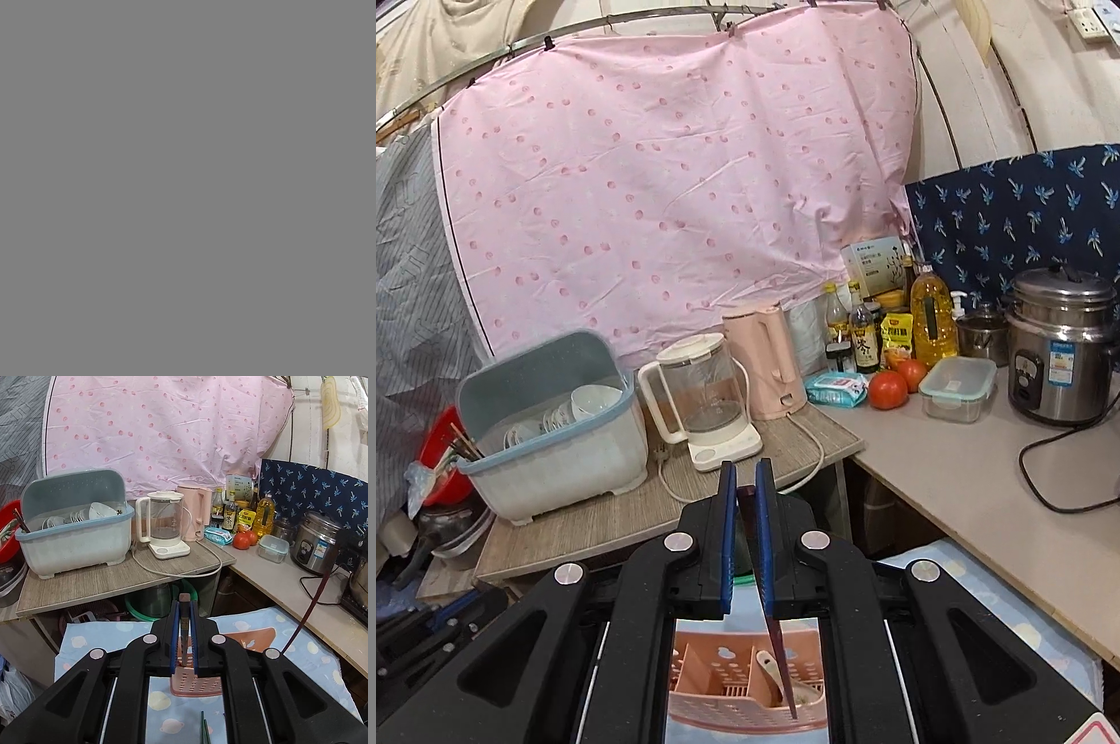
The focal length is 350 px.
The distance between the lens and the counter located at (1002, 487) is 415 mm.
Taking depth into account, the spot at pixel (1001, 241) and the counter located at (1002, 487) are 666 mm apart.
The spot at pixel (1045, 371) has a depth from the camera of 453 mm.
The spot at pixel (730, 652) sits 252 mm from the camera.
